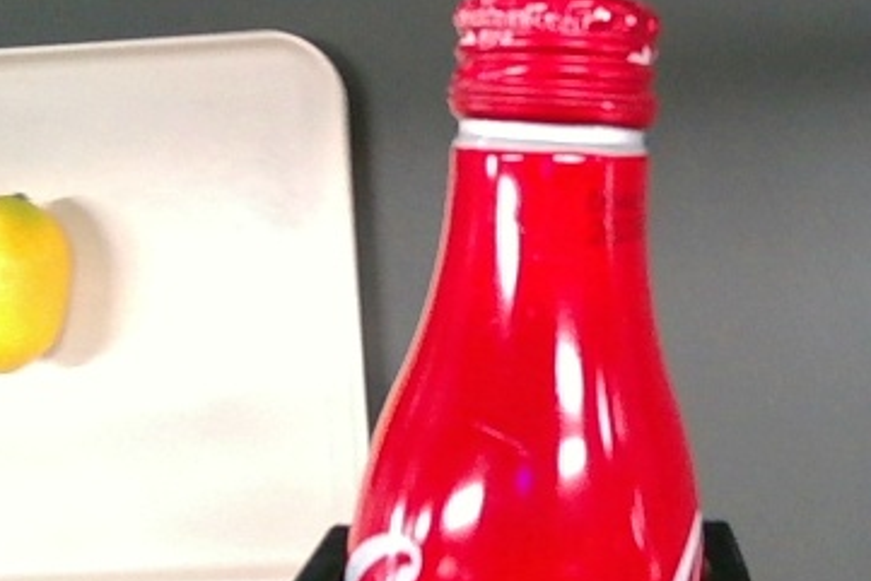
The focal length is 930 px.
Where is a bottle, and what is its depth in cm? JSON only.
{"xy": [524, 567], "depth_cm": 10.6}
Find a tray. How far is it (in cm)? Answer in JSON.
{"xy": [182, 447], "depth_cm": 45.6}
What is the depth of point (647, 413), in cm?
11.5
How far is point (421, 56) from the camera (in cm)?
44.6
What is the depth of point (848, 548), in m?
0.452
